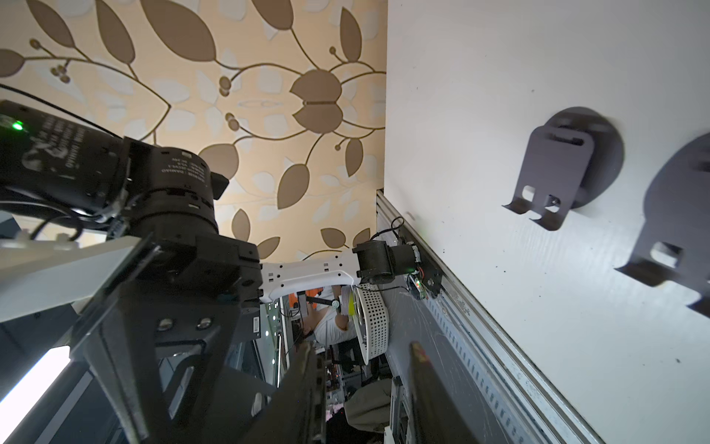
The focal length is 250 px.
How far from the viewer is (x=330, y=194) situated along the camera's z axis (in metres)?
0.804

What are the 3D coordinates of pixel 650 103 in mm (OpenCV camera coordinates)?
(206, -76, 176)

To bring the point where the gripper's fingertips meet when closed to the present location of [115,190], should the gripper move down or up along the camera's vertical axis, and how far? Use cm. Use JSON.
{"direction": "up", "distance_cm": 6.9}

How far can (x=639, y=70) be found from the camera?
0.180m

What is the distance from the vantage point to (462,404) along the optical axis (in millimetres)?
461

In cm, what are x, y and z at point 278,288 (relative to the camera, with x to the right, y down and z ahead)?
(-16.1, 12.9, 48.7)

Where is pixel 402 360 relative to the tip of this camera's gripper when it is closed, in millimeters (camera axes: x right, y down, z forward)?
(130, 362, 674)

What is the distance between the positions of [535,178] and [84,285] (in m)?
0.365

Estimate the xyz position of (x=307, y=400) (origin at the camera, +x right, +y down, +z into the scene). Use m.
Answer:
(-0.017, 0.056, 0.081)

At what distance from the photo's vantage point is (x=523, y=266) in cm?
29.9

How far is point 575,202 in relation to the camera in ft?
0.764

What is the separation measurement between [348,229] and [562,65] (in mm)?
705

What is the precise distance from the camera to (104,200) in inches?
7.09

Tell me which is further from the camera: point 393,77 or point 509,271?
point 393,77

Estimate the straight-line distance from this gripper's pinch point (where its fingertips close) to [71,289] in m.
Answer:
0.182

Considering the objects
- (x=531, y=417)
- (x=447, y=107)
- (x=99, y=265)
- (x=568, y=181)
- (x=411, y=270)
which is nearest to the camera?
(x=99, y=265)

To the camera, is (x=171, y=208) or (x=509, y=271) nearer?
(x=171, y=208)

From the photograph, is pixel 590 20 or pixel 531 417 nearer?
pixel 590 20

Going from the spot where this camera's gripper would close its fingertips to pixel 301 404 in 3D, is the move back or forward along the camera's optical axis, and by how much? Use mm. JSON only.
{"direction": "back", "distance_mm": 21}

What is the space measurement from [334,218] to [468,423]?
1.954 feet

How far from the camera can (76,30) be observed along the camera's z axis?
528 mm

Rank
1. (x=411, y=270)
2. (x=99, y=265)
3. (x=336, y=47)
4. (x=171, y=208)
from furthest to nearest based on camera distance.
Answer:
(x=336, y=47)
(x=411, y=270)
(x=171, y=208)
(x=99, y=265)

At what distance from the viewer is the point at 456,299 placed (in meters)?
0.446

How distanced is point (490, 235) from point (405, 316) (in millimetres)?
425

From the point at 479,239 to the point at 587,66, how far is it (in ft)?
0.720

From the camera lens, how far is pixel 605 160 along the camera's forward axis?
0.207 meters

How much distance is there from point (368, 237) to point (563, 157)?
712mm
